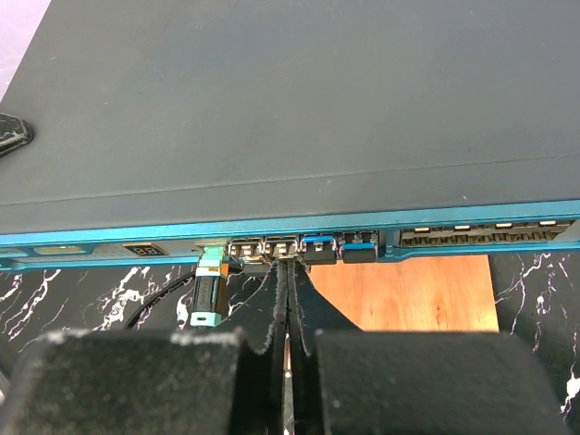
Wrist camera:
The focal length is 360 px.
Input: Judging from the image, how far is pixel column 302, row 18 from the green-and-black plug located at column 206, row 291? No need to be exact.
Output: about 14 centimetres
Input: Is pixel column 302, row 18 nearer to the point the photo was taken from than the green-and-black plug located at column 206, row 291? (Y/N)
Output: N
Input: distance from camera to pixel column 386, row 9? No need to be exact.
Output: about 17 centimetres
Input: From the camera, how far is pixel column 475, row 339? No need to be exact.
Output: about 3 centimetres
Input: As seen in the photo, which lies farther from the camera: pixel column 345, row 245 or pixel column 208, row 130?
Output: pixel column 208, row 130
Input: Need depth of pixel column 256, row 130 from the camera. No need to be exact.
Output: about 15 centimetres
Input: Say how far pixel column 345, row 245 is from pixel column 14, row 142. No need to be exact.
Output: about 17 centimetres
